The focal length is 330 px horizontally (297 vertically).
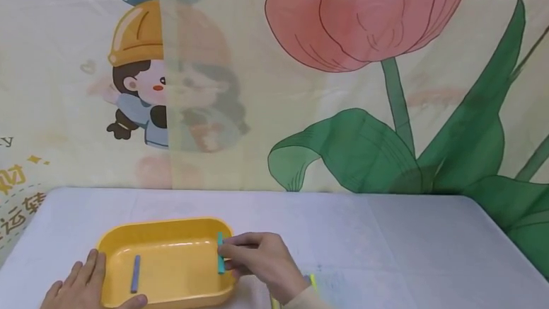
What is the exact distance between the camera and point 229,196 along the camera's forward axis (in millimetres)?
794

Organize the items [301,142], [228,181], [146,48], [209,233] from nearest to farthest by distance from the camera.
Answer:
[146,48] < [209,233] < [301,142] < [228,181]

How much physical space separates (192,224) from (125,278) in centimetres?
15.3

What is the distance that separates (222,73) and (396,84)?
305 millimetres

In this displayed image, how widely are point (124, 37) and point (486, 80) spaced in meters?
0.627

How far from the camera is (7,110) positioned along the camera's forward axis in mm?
545

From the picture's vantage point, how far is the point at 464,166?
2.695 feet

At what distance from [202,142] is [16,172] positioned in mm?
414

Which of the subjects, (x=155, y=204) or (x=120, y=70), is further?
(x=155, y=204)

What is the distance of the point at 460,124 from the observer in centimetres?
71.2

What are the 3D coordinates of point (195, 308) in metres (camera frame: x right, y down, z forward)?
(-0.130, 0.277, 0.557)

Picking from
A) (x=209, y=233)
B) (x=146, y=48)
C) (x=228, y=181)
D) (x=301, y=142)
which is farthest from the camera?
(x=228, y=181)

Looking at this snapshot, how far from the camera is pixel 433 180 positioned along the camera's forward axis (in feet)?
2.782

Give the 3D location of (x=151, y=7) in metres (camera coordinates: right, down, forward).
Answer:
(-0.188, -0.253, 0.474)

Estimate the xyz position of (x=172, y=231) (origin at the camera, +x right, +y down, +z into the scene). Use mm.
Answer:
(-187, 156, 605)

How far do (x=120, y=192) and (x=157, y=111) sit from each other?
274 millimetres

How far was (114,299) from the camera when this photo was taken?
55.3cm

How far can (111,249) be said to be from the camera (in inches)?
23.23

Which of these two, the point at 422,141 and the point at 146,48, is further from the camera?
the point at 422,141

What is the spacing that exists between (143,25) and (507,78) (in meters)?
0.644

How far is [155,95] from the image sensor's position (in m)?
0.587

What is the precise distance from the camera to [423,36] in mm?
548

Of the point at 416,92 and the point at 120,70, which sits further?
the point at 416,92
